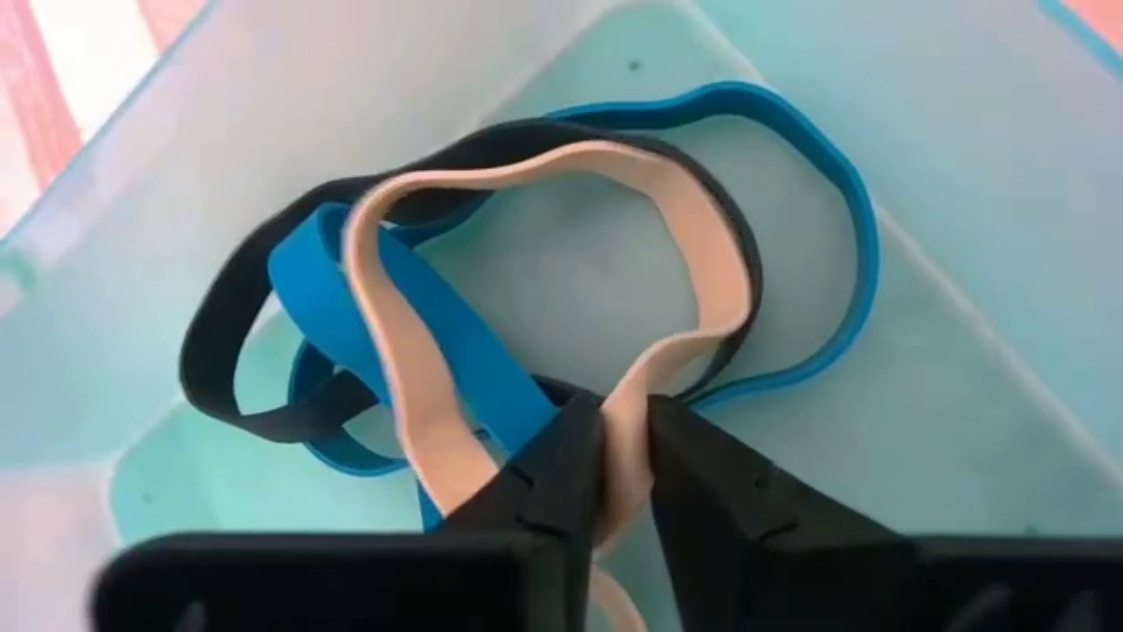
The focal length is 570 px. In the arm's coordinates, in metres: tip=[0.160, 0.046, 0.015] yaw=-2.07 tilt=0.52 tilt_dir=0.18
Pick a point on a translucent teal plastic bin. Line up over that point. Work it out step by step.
Translucent teal plastic bin: at (953, 430)
Spot straight below the gripper: (620, 416)
Offset right in the image ≈ 0.062 m
Offset up in the image ≈ -0.004 m
Image right, in the arm's axes = (cos(yaw), sin(yaw)) = (cos(-2.07), sin(-2.07)) = (-0.479, -0.878)
Image up, in the arm's axes = (-sin(yaw), cos(yaw)) = (0.878, -0.479)
Move = offset right × image right + offset up × image up = 0.062 × (-0.479, -0.878) + (-0.004) × (0.878, -0.479) = (-0.033, -0.053) m
Target = tip + move = (0.160, 0.046) + (-0.033, -0.053) = (0.127, -0.007) m
Length of the move = √((-0.033)² + (-0.053)²) = 0.062 m
Lined up already (within 0.02 m)? 0.062 ≥ 0.02, so no
